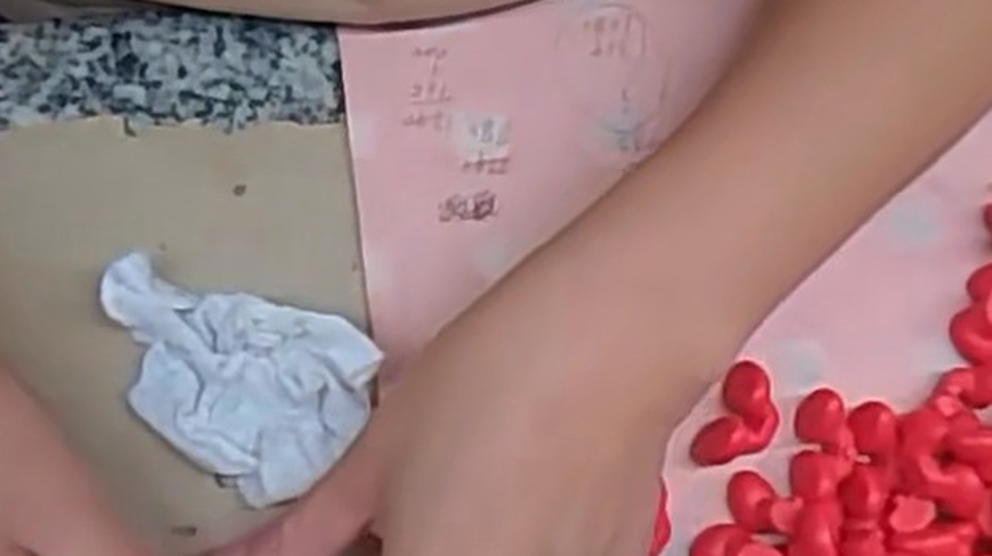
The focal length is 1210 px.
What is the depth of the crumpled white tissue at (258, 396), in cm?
34.1
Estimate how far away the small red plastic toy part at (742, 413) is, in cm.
34.4
